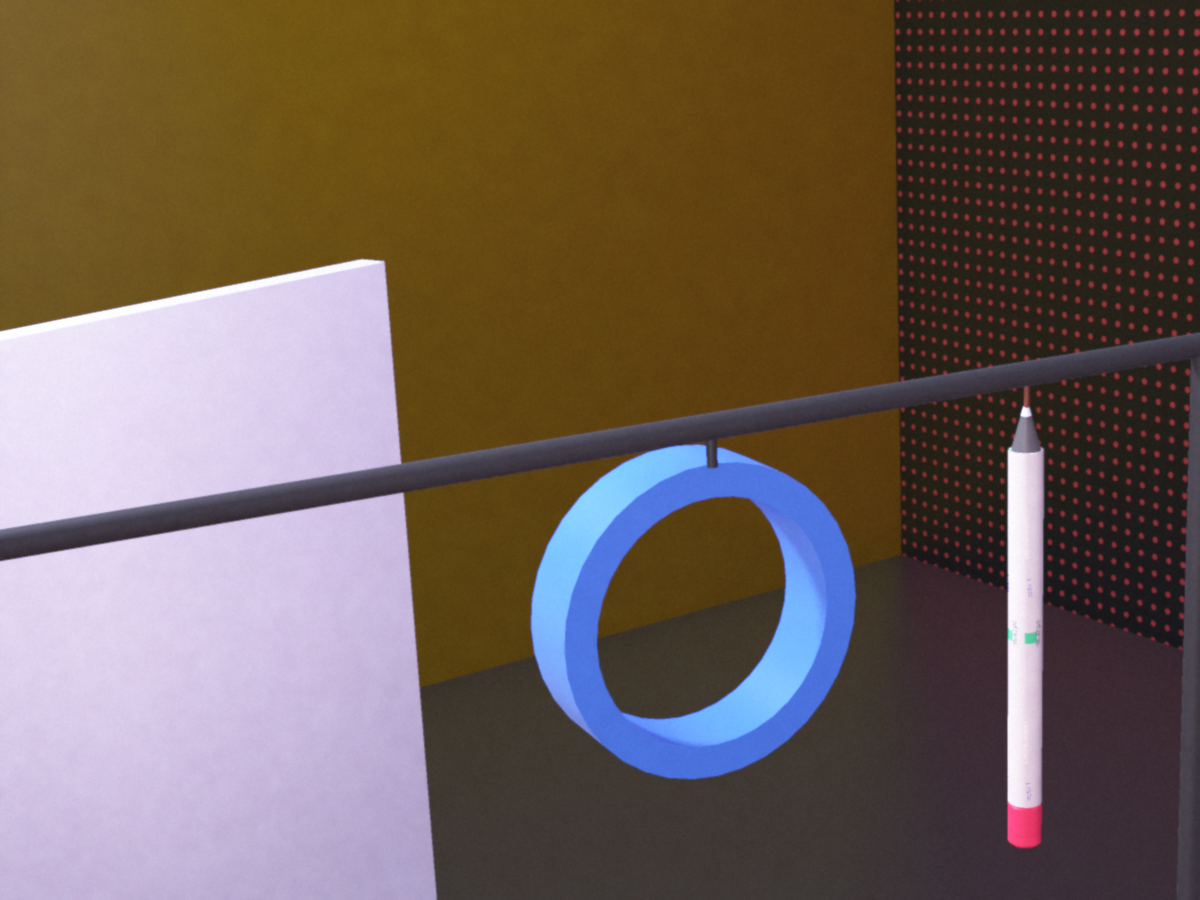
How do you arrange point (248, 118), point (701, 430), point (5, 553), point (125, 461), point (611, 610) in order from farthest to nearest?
point (611, 610) → point (248, 118) → point (125, 461) → point (701, 430) → point (5, 553)

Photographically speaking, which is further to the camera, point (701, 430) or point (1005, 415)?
point (1005, 415)

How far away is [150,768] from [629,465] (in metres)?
0.587

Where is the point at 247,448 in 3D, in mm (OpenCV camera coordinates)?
(-200, -1, 1072)

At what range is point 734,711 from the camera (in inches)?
22.73

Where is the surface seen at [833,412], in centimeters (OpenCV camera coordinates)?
(6.8, -1.1, 54.9)

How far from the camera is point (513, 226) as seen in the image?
3853 mm

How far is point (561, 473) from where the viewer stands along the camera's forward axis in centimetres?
402.9

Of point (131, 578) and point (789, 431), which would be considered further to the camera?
point (789, 431)

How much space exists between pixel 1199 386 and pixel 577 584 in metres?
0.222

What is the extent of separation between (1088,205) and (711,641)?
121.7cm

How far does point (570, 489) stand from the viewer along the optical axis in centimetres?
404.9

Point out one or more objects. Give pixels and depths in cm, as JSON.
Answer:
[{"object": "pen", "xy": [1025, 634], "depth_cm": 59.6}]

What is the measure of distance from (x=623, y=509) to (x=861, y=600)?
3.841 metres

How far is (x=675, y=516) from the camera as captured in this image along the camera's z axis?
4.218m

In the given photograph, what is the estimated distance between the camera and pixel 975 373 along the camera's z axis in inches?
22.42

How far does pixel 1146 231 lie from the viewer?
12.441 ft

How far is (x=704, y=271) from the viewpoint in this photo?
13.572 feet
